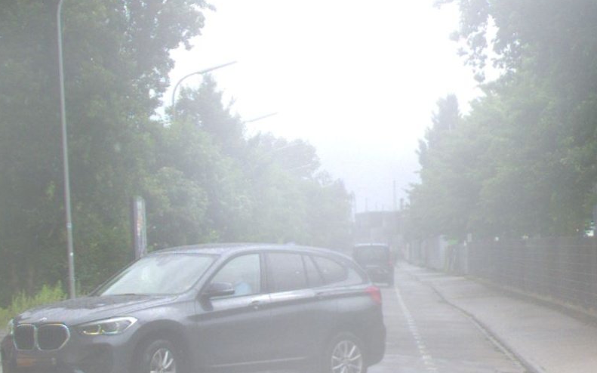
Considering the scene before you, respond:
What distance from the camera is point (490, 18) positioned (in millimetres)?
48607

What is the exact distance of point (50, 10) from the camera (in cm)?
8064

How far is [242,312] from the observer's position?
2607 cm

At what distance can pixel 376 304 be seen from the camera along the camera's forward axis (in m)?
27.5

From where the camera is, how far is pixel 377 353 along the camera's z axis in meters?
27.5

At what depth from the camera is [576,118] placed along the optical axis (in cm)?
5593

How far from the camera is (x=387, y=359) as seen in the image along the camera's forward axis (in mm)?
27519

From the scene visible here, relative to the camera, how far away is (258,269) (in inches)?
1028

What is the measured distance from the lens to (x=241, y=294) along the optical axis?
1027 inches
